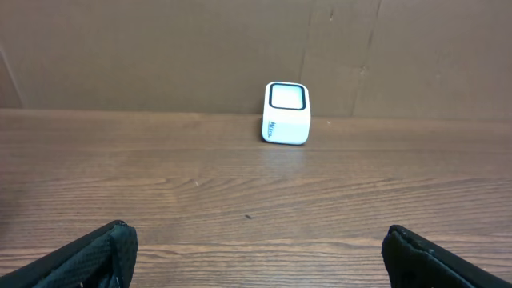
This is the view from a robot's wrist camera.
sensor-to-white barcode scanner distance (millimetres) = 494
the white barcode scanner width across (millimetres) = 86
